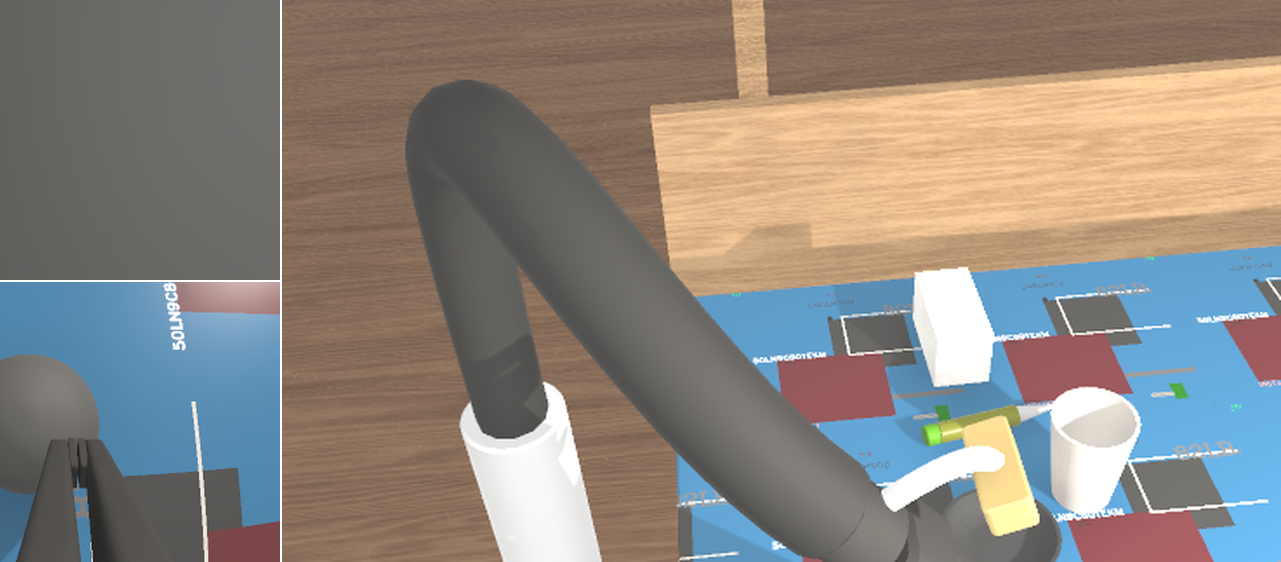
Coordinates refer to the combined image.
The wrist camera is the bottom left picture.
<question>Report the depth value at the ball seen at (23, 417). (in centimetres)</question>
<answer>14.6 centimetres or so.</answer>
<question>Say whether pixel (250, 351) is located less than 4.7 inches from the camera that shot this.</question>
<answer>No</answer>
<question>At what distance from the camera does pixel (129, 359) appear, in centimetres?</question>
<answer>That's 22.0 centimetres.</answer>
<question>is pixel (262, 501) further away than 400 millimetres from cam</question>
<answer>No</answer>
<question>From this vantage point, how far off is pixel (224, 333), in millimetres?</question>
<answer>It's 237 millimetres away.</answer>
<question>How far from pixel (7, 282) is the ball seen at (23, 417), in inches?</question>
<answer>roughly 4.0 inches</answer>
